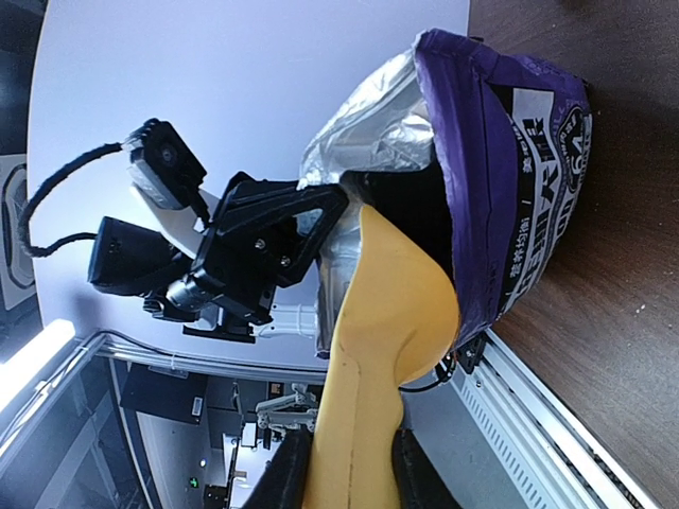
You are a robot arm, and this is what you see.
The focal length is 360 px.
The distance from the camera to the spot at pixel (x=375, y=443) is 7.8 cm.
Relative to the camera, the spot at pixel (x=543, y=305) sits at a depth of 35.8 cm.
Seen from the camera, the spot at pixel (x=245, y=80) lies at a depth of 60.7 cm.
